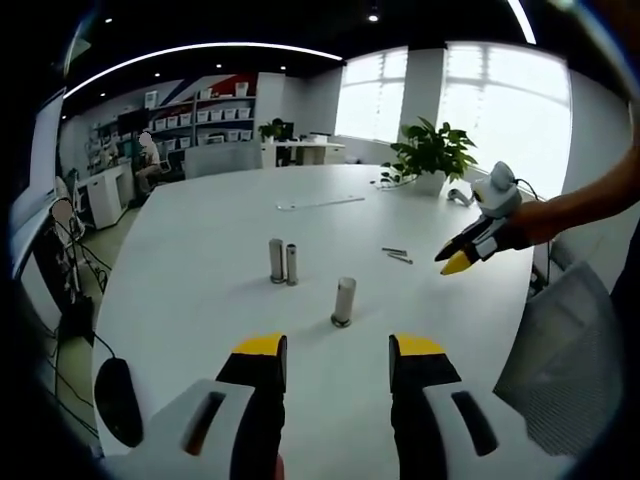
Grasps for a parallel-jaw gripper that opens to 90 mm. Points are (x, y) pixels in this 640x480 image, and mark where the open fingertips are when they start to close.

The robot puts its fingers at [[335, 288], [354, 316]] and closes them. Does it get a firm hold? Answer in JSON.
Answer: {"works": true}

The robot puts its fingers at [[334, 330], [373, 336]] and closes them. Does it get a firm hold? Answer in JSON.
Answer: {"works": false, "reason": "misses"}

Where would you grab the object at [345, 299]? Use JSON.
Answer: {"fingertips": [[326, 299], [361, 305]]}

